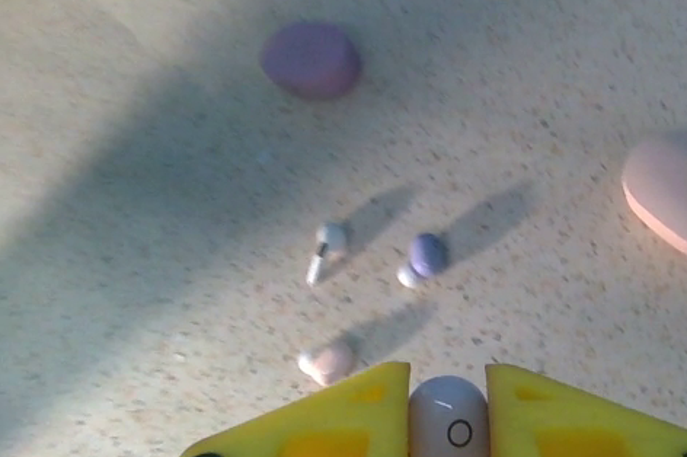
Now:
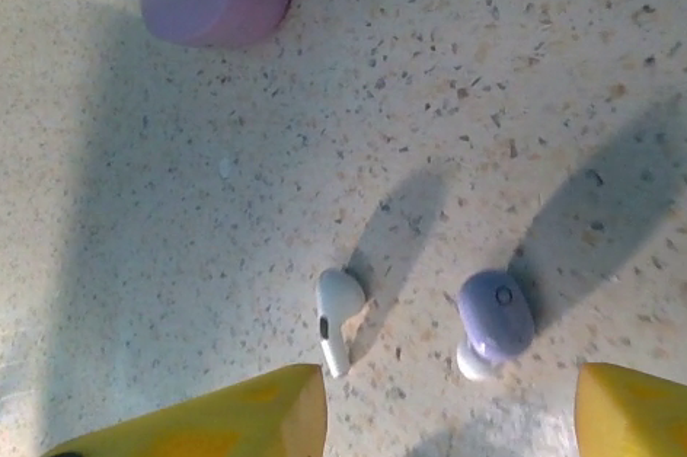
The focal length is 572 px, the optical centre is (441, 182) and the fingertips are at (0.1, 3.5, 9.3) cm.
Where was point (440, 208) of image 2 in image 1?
[407, 207]
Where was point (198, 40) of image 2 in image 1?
[294, 84]
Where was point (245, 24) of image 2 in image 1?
[326, 87]
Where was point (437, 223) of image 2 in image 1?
[403, 213]
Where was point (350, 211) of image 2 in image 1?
[349, 199]
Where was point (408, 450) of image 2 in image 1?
[342, 332]
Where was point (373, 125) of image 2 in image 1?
[380, 160]
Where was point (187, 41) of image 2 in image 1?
[287, 82]
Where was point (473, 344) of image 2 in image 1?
[414, 267]
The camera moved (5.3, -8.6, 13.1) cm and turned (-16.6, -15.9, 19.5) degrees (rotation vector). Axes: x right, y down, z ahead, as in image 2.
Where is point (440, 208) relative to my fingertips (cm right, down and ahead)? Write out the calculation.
In image 1: (407, 207)
Lens distortion: small
With the camera's turn undone = (407, 207) rotated by (16.6, 15.9, -19.5) degrees = (549, 22)
Shift in y = 22 - 208 = -186 px
Pixels from centre = 22 - 182 = -160 px
Depth = (focal length * move down - pixels from centre * move ahead) / shift = (572 * (-8.6) - (-160) * 13.1) / (-186) = (-4919.2 - (-2096)) / (-186) = -2823.2 / (-186) = 15.2 cm
Right of the camera = (x - centre x) * depth / focal length = (440 - 441) * 15.2 / 572 = 0.0 cm
Down from the camera = (y - centre y) * depth / focal length = (208 - 182) * 15.2 / 572 = 0.7 cm
Offset = (right, down, depth) - fingertips = (0.0, 0.7, 15.2) - (0.1, 3.5, 9.3) = (-0.1, -2.8, 5.9) cm
Between the fingers? no
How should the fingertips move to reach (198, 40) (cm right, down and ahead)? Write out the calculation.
In image 1: (294, 84)
Lens distortion: small
With the camera's turn undone = (294, 84) rotated by (16.6, 15.9, -19.5) degrees = (394, -58)
Shift in x = 394 - 198 = 196 px
Pixels from centre = 394 - 441 = -47 px
Depth = (focal length * move right - pixels from centre * move ahead) / shift = (572 * 5.3 - (-47) * 13.1) / 196 = (3031.6 - (-615.7)) / 196 = 3647.3 / 196 = 18.6 cm
Right of the camera = (x - centre x) * depth / focal length = (198 - 441) * 18.6 / 572 = -7.9 cm
Down from the camera = (y - centre y) * depth / focal length = (40 - 182) * 18.6 / 572 = -4.6 cm
Offset = (right, down, depth) - fingertips = (-7.9, -4.6, 18.6) - (0.1, 3.5, 9.3) = (-8.0, -8.1, 9.3) cm
Between the fingers? no
